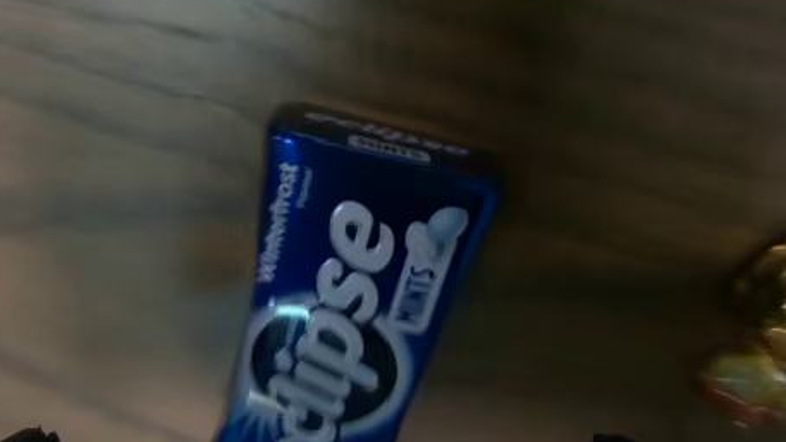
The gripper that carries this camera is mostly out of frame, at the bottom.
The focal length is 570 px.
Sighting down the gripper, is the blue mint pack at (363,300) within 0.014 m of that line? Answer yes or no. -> No.
